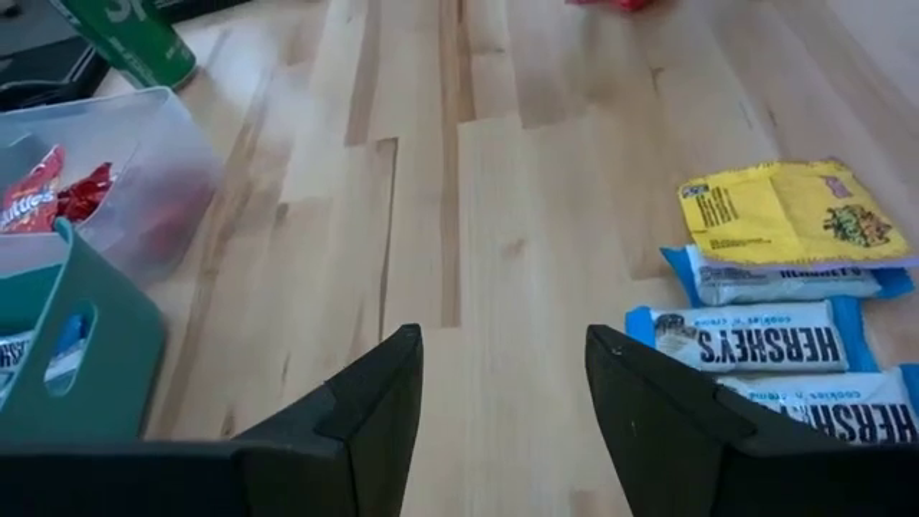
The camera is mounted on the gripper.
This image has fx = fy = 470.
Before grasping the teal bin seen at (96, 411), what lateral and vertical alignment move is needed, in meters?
0.189 m left, 0.089 m down
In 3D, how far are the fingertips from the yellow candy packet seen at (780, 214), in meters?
About 0.179 m
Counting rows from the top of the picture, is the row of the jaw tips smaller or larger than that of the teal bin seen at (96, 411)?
Smaller
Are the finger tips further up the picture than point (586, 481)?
Yes
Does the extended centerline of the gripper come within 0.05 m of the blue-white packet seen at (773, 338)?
No
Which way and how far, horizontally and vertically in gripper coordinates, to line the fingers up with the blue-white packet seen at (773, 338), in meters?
0.117 m right, 0.039 m down
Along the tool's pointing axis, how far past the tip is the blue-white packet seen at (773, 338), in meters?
About 0.072 m
